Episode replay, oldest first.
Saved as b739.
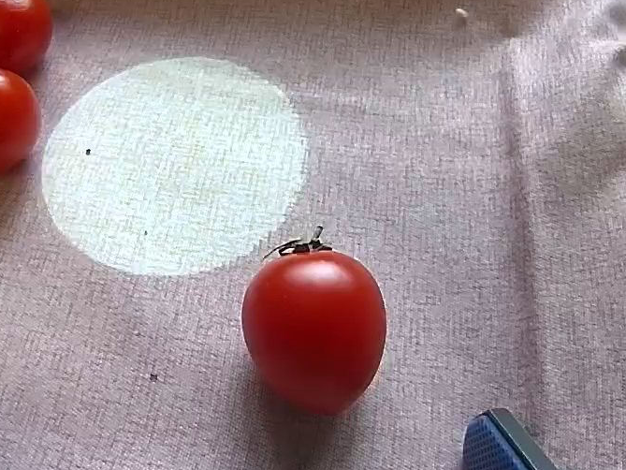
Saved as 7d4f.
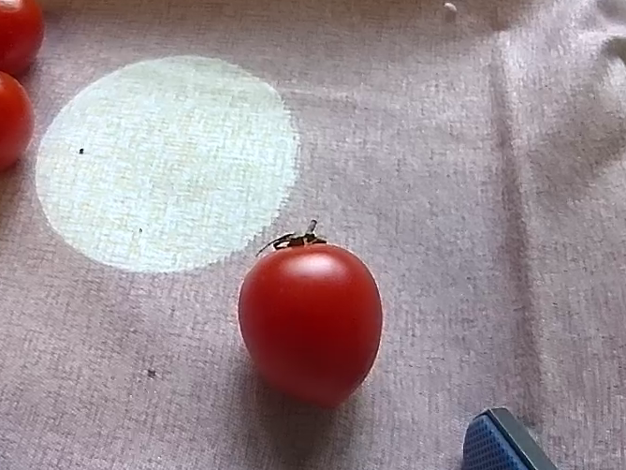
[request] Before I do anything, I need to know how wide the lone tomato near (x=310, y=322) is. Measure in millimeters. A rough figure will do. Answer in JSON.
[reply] {"value_mm": 29}
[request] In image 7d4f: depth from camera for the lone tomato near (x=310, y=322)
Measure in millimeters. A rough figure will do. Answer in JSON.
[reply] {"value_mm": 99}
